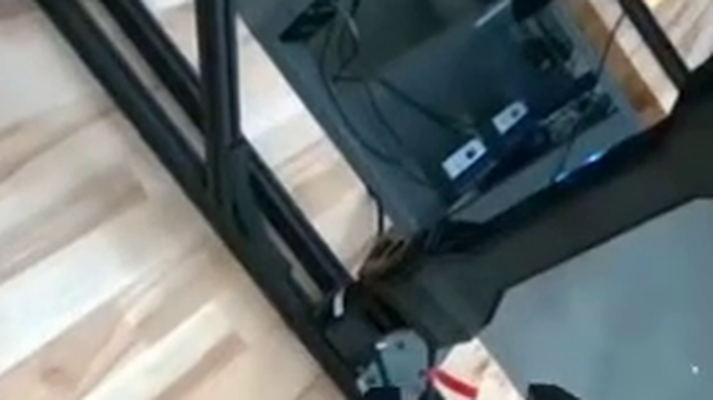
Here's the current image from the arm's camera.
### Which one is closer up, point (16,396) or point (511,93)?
Point (16,396).

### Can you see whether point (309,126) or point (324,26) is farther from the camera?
Point (324,26).

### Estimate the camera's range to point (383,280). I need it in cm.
63.0 centimeters.

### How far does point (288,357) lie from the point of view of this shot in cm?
64.9 centimeters.

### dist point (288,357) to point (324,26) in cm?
128.3 centimeters.

